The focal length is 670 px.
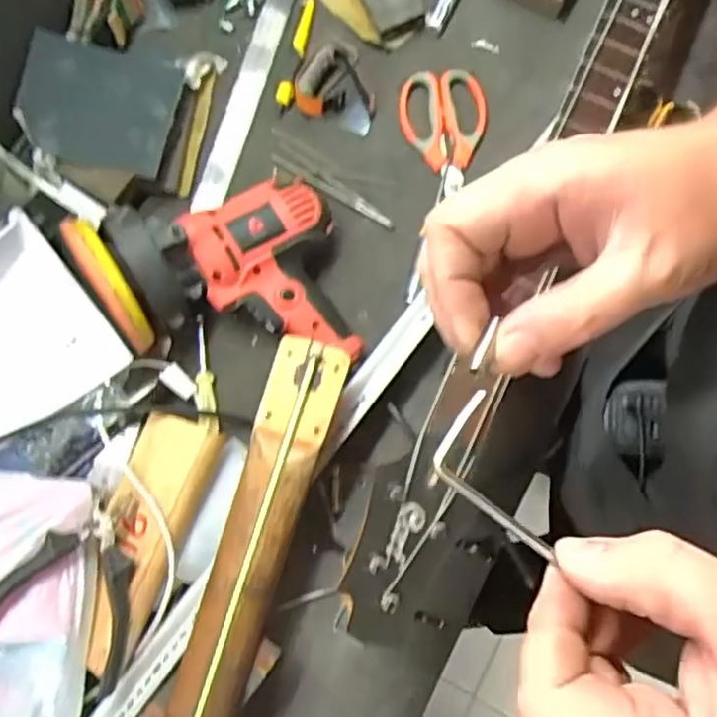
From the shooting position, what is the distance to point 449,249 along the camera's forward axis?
0.824 feet

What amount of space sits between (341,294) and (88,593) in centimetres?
32.5

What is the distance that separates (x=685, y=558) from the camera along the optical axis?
0.203 m

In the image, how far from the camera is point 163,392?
1.941 ft

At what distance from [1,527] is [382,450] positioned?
30.7 centimetres

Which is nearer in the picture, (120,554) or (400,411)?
(120,554)

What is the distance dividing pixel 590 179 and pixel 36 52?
0.564 metres

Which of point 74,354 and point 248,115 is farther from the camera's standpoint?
point 248,115

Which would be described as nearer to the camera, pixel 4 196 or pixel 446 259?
pixel 446 259

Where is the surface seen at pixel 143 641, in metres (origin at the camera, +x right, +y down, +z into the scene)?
(-0.168, 0.221, 0.521)

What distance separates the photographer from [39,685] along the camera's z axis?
1.611 ft

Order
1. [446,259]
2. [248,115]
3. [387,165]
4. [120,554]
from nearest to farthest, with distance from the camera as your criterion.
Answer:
[446,259]
[120,554]
[387,165]
[248,115]

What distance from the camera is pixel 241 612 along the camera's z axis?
0.494 meters

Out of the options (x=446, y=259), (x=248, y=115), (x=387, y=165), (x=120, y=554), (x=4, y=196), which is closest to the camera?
(x=446, y=259)

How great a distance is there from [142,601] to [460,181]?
464mm

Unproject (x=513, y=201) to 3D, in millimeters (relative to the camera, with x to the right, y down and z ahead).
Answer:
(57, -58, 245)

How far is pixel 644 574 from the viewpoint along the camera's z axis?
0.205 m

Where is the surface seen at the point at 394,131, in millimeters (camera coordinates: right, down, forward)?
(35, -224, 656)

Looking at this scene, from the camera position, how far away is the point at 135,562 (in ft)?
1.720

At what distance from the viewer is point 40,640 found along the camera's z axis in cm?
49.0

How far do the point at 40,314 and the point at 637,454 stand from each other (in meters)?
0.468

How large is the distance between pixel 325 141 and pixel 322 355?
25.0cm

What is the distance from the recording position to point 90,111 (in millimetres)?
602
